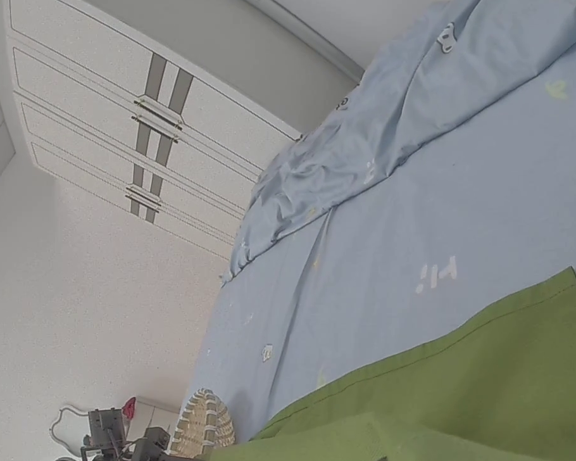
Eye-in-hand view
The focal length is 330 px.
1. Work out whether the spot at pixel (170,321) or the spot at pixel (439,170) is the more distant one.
the spot at pixel (170,321)
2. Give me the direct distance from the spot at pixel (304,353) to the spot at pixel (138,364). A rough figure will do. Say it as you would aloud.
three hundred three centimetres
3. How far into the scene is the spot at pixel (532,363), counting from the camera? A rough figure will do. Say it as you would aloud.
fifteen centimetres
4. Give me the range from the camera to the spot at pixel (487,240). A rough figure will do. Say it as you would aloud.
twenty-five centimetres
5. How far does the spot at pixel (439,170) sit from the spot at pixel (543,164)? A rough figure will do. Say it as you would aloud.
fifteen centimetres
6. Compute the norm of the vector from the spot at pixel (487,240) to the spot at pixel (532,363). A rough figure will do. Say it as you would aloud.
thirteen centimetres
